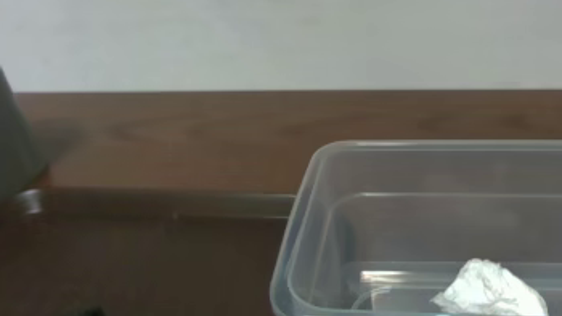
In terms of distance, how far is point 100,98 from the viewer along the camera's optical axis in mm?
685

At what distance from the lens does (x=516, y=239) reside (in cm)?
30.4

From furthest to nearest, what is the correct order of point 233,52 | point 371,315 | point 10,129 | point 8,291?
point 233,52 → point 10,129 → point 8,291 → point 371,315

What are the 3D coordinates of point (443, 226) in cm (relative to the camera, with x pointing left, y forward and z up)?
(-10.0, 30.8, -4.2)

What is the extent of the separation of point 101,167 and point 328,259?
327 mm

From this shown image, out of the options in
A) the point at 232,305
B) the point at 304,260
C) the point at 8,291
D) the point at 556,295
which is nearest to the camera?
the point at 304,260

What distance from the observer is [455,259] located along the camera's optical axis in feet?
1.048

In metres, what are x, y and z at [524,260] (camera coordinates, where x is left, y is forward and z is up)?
(-0.154, 0.311, -0.066)

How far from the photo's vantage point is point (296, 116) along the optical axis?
1.894 feet

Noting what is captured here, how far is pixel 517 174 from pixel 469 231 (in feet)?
0.161

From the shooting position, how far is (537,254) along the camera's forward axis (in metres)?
0.307

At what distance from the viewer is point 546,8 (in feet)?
1.683

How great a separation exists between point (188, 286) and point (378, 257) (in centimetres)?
12.9

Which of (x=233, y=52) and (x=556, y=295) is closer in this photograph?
(x=556, y=295)

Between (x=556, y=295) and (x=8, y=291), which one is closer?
(x=556, y=295)

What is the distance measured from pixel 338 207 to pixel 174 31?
0.409 metres

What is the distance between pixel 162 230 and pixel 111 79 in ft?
1.075

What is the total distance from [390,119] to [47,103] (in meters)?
0.429

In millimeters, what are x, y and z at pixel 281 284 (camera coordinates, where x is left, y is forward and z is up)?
(-1, 202, -49)

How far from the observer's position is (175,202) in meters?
0.448

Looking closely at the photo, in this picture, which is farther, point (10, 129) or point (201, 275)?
point (10, 129)

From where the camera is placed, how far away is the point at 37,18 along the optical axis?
66.9cm

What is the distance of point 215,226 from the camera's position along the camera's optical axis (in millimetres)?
416
